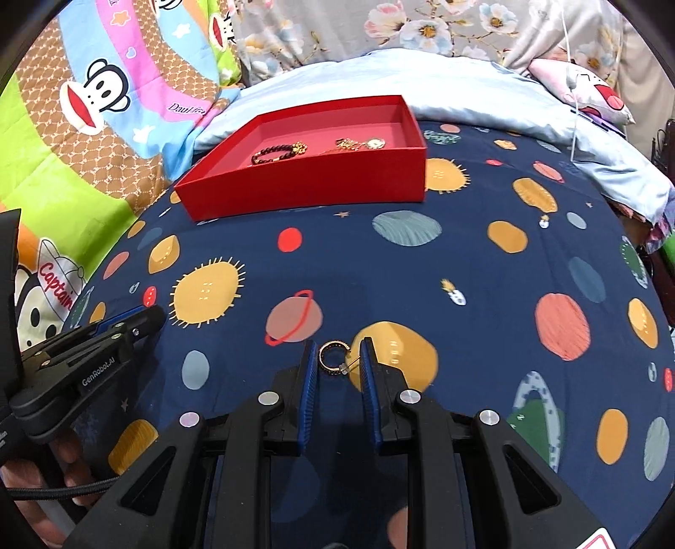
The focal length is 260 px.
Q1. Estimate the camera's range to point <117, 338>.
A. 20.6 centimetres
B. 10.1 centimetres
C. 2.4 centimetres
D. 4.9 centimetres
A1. B.

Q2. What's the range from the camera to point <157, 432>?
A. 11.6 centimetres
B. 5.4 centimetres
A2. A.

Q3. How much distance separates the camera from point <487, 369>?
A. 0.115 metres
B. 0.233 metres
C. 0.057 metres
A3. A.

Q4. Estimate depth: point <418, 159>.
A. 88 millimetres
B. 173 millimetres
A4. B.

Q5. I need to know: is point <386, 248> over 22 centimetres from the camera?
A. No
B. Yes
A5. A.

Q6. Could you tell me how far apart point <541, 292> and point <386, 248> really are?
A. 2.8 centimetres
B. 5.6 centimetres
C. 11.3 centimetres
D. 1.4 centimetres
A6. C.

